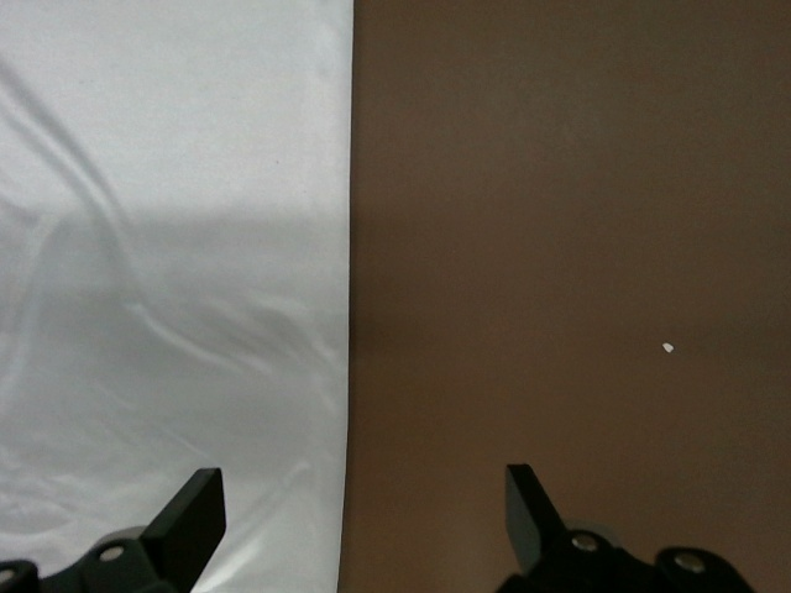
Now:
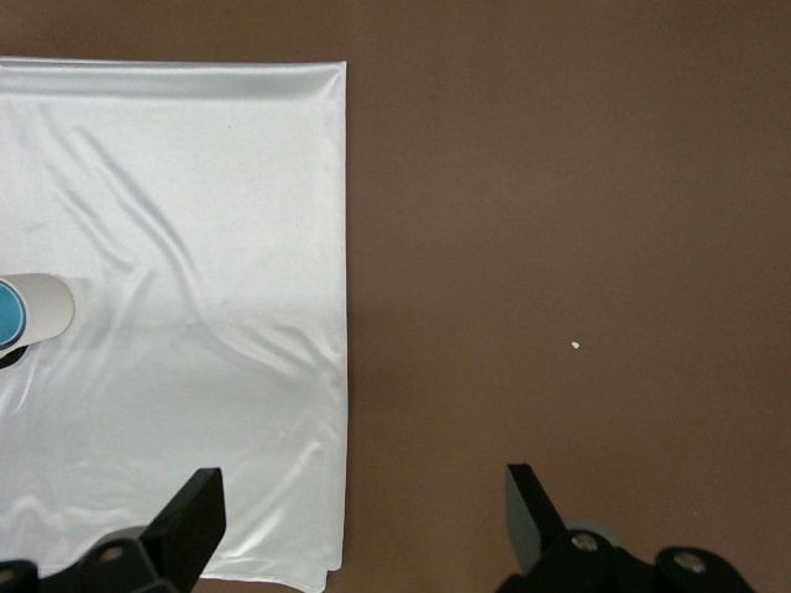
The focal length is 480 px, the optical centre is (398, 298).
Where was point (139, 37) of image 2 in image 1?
out of view
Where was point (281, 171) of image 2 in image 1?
[251, 74]
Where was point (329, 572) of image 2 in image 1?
out of view
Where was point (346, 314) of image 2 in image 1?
[348, 295]
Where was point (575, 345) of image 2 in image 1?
[668, 347]
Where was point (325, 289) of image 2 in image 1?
[318, 258]
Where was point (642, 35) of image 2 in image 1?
out of view
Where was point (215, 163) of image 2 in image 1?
[149, 58]
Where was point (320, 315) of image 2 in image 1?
[311, 295]
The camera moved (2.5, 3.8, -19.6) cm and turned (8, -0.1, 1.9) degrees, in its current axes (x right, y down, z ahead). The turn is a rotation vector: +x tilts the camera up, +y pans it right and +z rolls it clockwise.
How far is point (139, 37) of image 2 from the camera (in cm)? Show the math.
Match in image 1: out of view, so can't triangulate
Estimated depth ≈ 59.1 cm
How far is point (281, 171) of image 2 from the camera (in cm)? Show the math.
Match in image 1: (251, 74)
Lens distortion: small
Without the rotation = (251, 74) rotated by (-8, 0.1, -1.9) degrees = (254, 156)
Parallax in x = 254 - 281 = -27 px
Pixels from centre = 254 - 398 = -144 px
Depth = (focal length * move right - pixels from centre * move ahead) / parallax = (480 * 2.5 - (-144) * (-19.6)) / (-27) = (1200 - 2822.4) / (-27) = -1622.4 / (-27) = 60.1 cm
